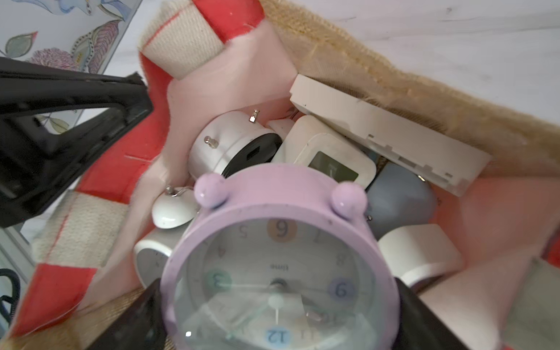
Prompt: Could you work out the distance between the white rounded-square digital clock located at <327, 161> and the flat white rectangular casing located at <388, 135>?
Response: Roughly 48 millimeters.

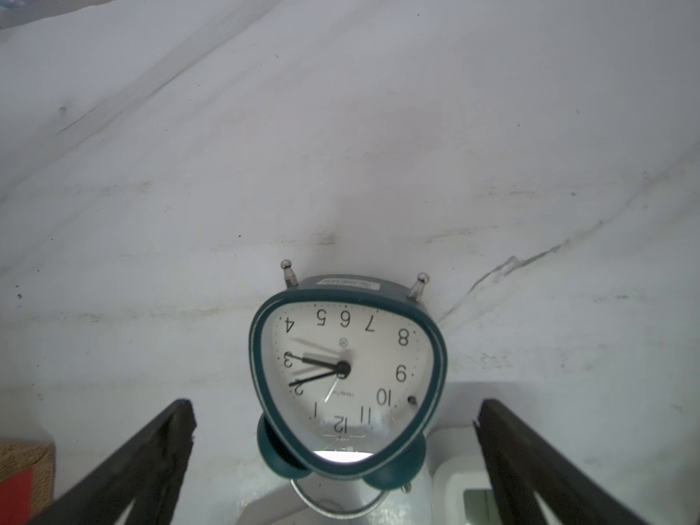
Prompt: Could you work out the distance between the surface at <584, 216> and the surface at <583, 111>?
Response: Roughly 55 millimeters.

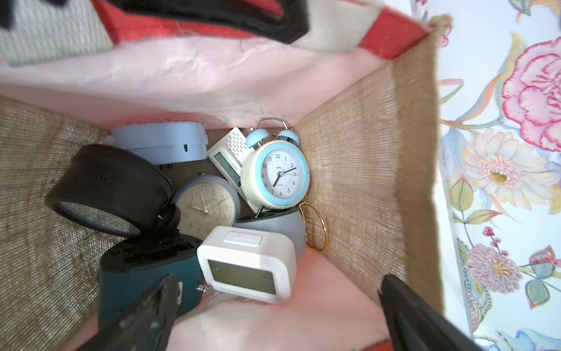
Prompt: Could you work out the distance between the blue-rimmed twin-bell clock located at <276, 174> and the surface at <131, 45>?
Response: Roughly 191 millimeters.

